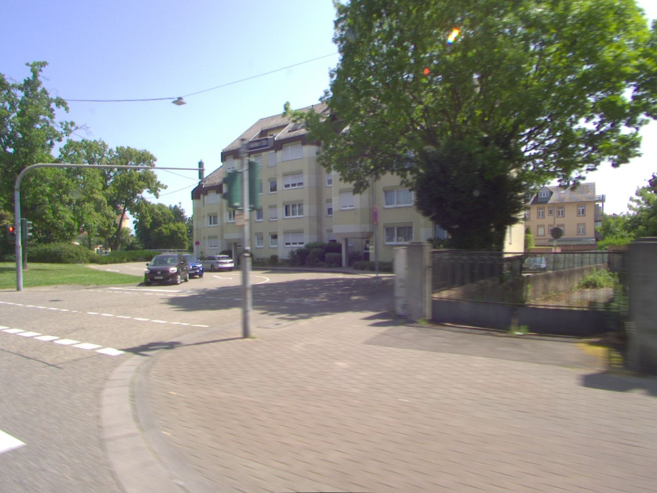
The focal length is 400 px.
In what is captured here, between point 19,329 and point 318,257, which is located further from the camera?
point 318,257

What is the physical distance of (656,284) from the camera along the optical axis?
4510 millimetres

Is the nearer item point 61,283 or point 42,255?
point 61,283

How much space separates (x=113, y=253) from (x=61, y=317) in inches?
2227

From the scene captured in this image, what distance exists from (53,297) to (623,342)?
17.2 meters

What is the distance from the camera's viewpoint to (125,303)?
1301cm

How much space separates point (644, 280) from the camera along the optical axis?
14.9 ft

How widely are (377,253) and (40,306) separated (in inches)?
909

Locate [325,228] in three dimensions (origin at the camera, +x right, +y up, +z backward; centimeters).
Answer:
(-30, 167, -3848)

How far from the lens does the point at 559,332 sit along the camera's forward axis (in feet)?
22.3

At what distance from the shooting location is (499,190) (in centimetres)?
1413

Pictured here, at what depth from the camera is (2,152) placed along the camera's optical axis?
3334cm

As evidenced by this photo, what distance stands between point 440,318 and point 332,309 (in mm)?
3555

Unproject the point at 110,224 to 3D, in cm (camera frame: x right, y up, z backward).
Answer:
(-3204, 307, -5908)

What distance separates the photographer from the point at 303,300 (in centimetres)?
1311

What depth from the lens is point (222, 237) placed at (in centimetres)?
4936

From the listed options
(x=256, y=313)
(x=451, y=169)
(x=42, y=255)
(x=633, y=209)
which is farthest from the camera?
(x=42, y=255)

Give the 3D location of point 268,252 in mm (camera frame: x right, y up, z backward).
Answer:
(-6375, -658, -42680)

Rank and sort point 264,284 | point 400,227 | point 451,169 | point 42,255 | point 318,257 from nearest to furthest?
point 451,169 → point 264,284 → point 400,227 → point 318,257 → point 42,255

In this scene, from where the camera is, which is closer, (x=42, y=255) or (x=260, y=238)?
(x=260, y=238)

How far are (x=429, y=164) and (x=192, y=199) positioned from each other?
45.9m

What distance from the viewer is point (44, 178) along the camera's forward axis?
3165 cm

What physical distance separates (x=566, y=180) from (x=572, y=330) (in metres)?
11.8
